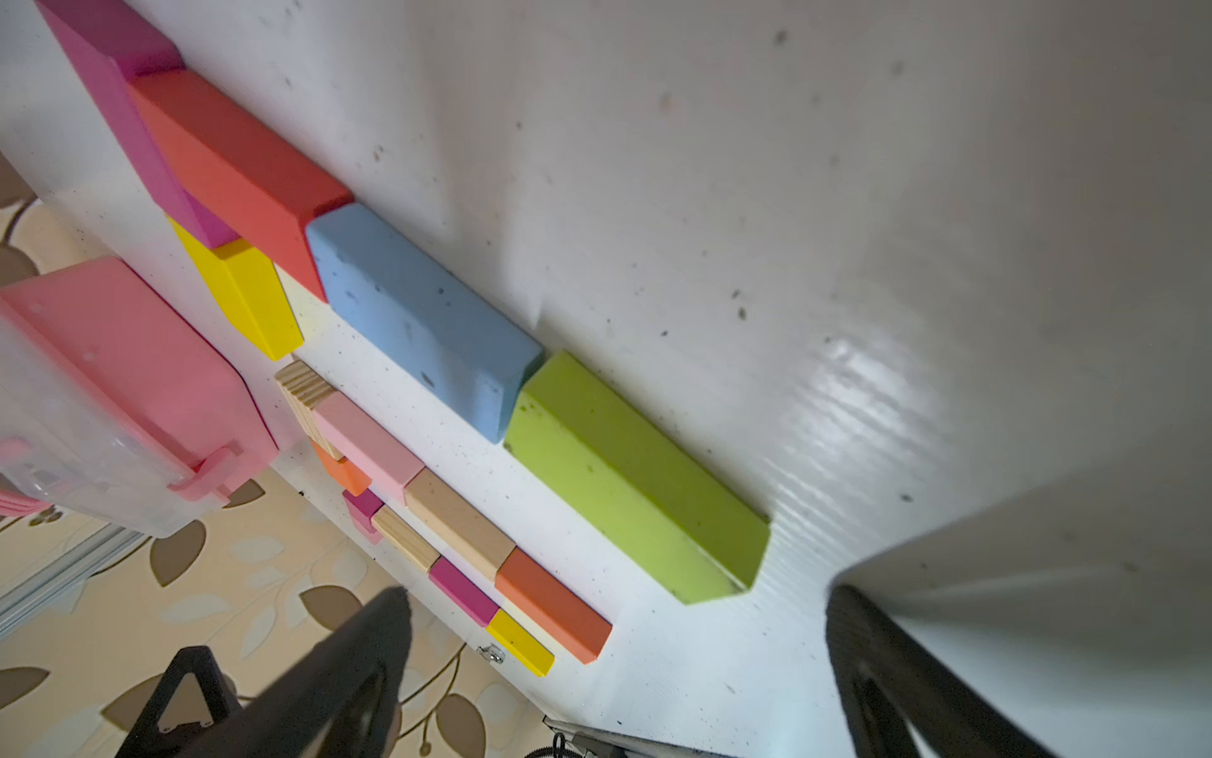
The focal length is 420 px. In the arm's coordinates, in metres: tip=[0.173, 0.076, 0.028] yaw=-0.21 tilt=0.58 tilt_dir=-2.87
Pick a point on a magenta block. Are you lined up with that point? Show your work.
Magenta block: at (448, 577)
Where the gripper would land: (640, 568)
Offset right in the image ~ -0.162 m
Offset up in the image ~ -0.217 m
Image right, in the arm's axes = (cos(yaw), sin(yaw)) = (cos(-0.21), sin(-0.21)) = (0.978, -0.208)
Image up, in the arm's axes = (-sin(yaw), cos(yaw)) = (0.208, 0.978)
Move = offset right * image right + offset up * image up = -0.162 * (0.978, -0.208) + (-0.217) * (0.208, 0.978) = (-0.204, -0.179) m
Target = tip + move = (0.173, 0.076) + (-0.204, -0.179) = (-0.031, -0.103) m
Length of the move = sqrt((-0.204)**2 + (-0.179)**2) = 0.271 m
Lined up (within 0.02 m)? 0.271 >= 0.02, so no
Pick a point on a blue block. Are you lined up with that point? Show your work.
Blue block: at (431, 324)
Where the gripper would land: (640, 568)
Offset right in the image ~ -0.055 m
Offset up in the image ~ 0.047 m
Image right, in the arm's axes = (cos(yaw), sin(yaw)) = (cos(-0.21), sin(-0.21)) = (0.978, -0.208)
Image up, in the arm's axes = (-sin(yaw), cos(yaw)) = (0.208, 0.978)
Move = offset right * image right + offset up * image up = -0.055 * (0.978, -0.208) + 0.047 * (0.208, 0.978) = (-0.044, 0.057) m
Target = tip + move = (0.173, 0.076) + (-0.044, 0.057) = (0.129, 0.133) m
Length of the move = sqrt((-0.044)**2 + 0.057**2) = 0.072 m
Lined up (within 0.02 m)? 0.072 >= 0.02, so no
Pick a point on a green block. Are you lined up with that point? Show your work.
Green block: at (595, 451)
Where the gripper would land: (640, 568)
Offset right in the image ~ -0.013 m
Offset up in the image ~ 0.033 m
Image right, in the arm's axes = (cos(yaw), sin(yaw)) = (cos(-0.21), sin(-0.21)) = (0.978, -0.208)
Image up, in the arm's axes = (-sin(yaw), cos(yaw)) = (0.208, 0.978)
Move = offset right * image right + offset up * image up = -0.013 * (0.978, -0.208) + 0.033 * (0.208, 0.978) = (-0.006, 0.035) m
Target = tip + move = (0.173, 0.076) + (-0.006, 0.035) = (0.167, 0.111) m
Length of the move = sqrt((-0.006)**2 + 0.035**2) = 0.036 m
Lined up (within 0.02 m)? 0.036 >= 0.02, so no
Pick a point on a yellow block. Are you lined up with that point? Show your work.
Yellow block: at (507, 630)
Where the gripper would land: (640, 568)
Offset right in the image ~ -0.113 m
Offset up in the image ~ -0.246 m
Image right, in the arm's axes = (cos(yaw), sin(yaw)) = (cos(-0.21), sin(-0.21)) = (0.978, -0.208)
Image up, in the arm's axes = (-sin(yaw), cos(yaw)) = (0.208, 0.978)
Move = offset right * image right + offset up * image up = -0.113 * (0.978, -0.208) + (-0.246) * (0.208, 0.978) = (-0.162, -0.217) m
Target = tip + move = (0.173, 0.076) + (-0.162, -0.217) = (0.011, -0.141) m
Length of the move = sqrt((-0.162)**2 + (-0.217)**2) = 0.271 m
Lined up (within 0.02 m)? 0.271 >= 0.02, so no
